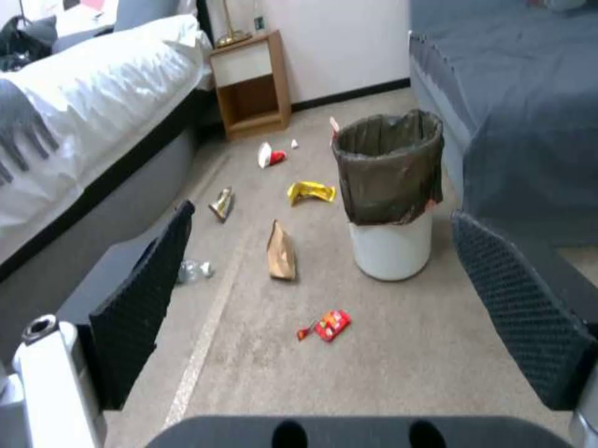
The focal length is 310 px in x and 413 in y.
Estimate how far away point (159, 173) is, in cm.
136.1
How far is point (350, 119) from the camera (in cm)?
174.5
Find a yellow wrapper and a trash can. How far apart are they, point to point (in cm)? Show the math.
Yellow wrapper: pixel (302, 190), depth: about 113.4 cm
Trash can: pixel (389, 156), depth: about 60.0 cm
Gap across the image: about 16.8 cm
Depth gap = 113.4 - 60.0 = 53.4 cm
Total distance = sqrt(gap across the image^2 + depth gap^2) = sqrt(16.8^2 + 53.4^2) = 56.0 cm
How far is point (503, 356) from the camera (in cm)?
54.1
